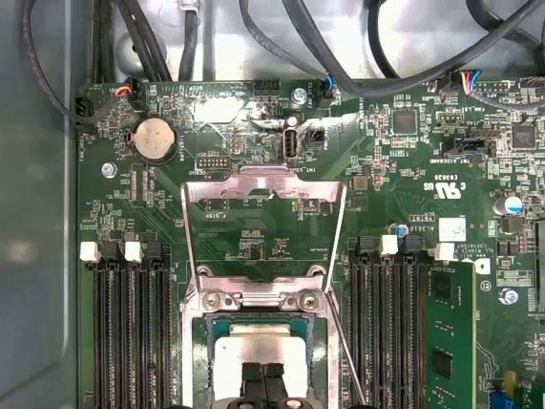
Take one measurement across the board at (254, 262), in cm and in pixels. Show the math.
True size ≈ 21.5 cm
Endpoints: (84, 260), (535, 267)
Apparent size = √((535 − 84)² + (267 − 260)²) = 451 px
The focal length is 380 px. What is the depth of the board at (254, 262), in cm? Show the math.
Depth = focal length × true size / apparent size = 380 × 21.5 / 451 = 18.1 cm
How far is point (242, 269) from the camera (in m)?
0.185
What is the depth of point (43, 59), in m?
0.163
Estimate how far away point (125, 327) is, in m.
0.183
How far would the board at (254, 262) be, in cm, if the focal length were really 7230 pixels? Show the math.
Depth = focal length × true size / apparent size = 7230 × 21.5 / 451 = 344.7 cm
